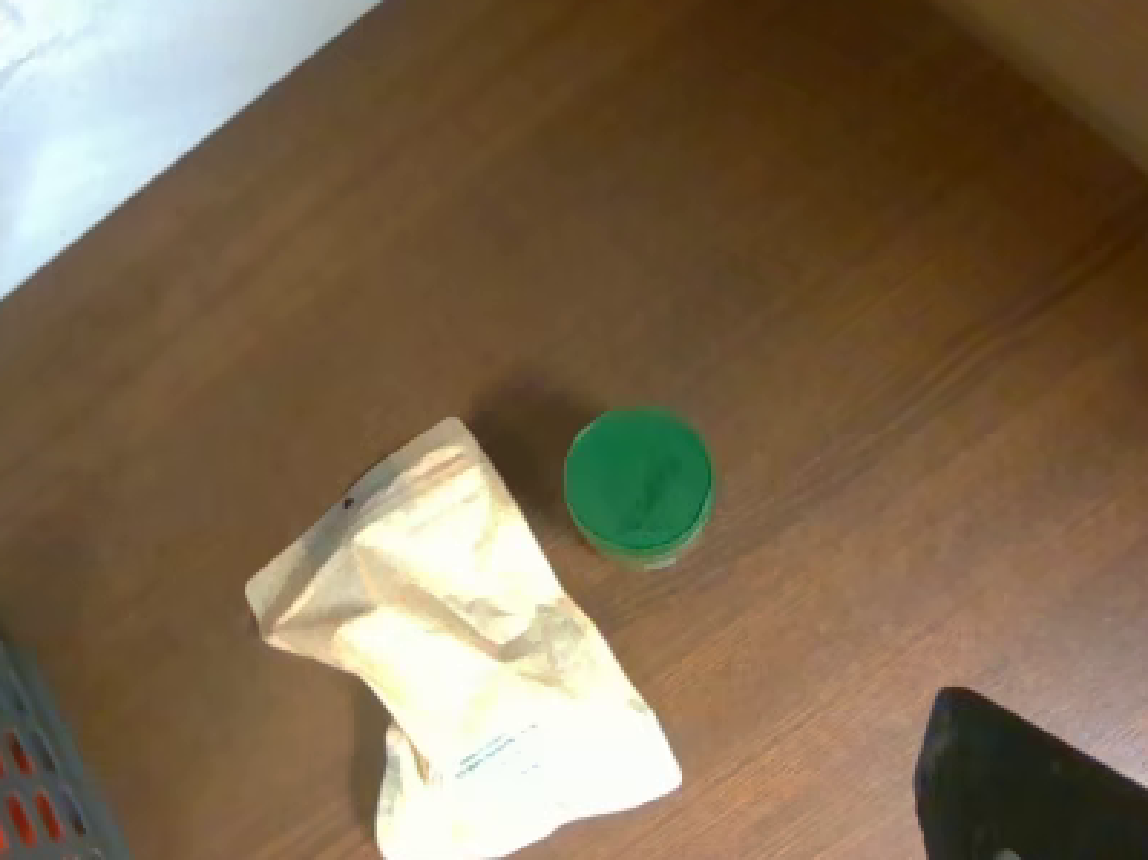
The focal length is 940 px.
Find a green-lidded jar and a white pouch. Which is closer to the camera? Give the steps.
Green-lidded jar: pixel (640, 470), depth ≈ 41.6 cm
White pouch: pixel (410, 591), depth ≈ 47.1 cm
Comparison: 41.6 < 47.1
Answer: green-lidded jar
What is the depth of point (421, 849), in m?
0.450
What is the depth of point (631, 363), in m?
0.516
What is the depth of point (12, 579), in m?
0.568
